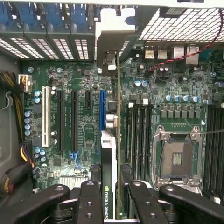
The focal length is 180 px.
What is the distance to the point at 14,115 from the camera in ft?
0.805

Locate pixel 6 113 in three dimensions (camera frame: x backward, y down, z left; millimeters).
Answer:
(-224, 2, 134)

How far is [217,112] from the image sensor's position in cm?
28.4

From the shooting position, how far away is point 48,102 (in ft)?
0.840

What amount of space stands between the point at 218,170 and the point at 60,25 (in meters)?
0.297

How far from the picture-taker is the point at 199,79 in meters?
0.284

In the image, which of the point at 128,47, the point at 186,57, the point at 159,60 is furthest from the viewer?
the point at 159,60

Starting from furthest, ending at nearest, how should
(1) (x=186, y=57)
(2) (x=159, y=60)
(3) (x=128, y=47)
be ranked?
(2) (x=159, y=60)
(1) (x=186, y=57)
(3) (x=128, y=47)

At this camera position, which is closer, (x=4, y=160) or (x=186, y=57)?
(x=4, y=160)

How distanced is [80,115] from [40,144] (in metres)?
0.073

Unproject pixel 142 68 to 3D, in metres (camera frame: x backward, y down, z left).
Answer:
(-0.266, -0.062, -0.043)

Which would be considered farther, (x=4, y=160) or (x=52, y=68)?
(x=52, y=68)

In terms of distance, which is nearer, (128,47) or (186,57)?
(128,47)

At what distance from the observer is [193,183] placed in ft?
0.946

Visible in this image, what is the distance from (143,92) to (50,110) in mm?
140

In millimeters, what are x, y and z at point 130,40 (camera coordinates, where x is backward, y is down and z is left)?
(-177, -68, -18)

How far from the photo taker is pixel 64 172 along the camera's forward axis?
0.889 ft

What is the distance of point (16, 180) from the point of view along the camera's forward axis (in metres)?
0.205

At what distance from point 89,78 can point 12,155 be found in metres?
0.153

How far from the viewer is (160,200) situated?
0.100 m

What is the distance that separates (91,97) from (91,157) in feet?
0.294

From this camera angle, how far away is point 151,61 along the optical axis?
0.902 ft

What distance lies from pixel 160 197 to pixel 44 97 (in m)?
0.205
